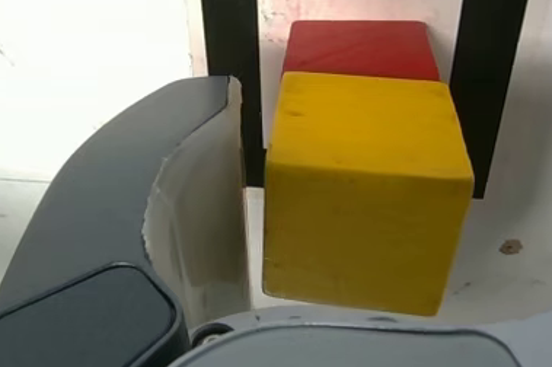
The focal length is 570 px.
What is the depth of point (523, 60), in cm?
17.4
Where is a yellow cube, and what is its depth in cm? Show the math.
Pixel: (369, 165)
Endpoints: (266, 185), (468, 202)
Apparent size = √((468 − 266)² + (202 − 185)²) = 203 px
Actual size ≈ 4.0 cm
Distance from the camera = focal length × actual size ÷ apparent size = 570 × 4.0 ÷ 203 = 11.2 cm
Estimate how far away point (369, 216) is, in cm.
11.6
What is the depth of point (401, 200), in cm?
11.2
